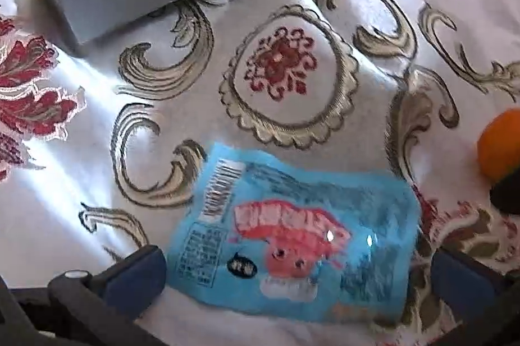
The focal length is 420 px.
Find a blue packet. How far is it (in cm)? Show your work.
Position in the image: (272, 238)
Opposite edges: (183, 219), (411, 259)
Span in pixels = √((411 − 183)² + (259 − 219)²) = 231 px
Physical span ≈ 9.0 cm
Distance = focal length × physical span / span in pixels = 420 × 9.0 / 231 = 16.4 cm
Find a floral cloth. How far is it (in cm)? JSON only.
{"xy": [22, 160], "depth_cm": 16.1}
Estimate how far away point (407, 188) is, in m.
0.17
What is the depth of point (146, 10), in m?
0.23
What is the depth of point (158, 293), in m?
0.13
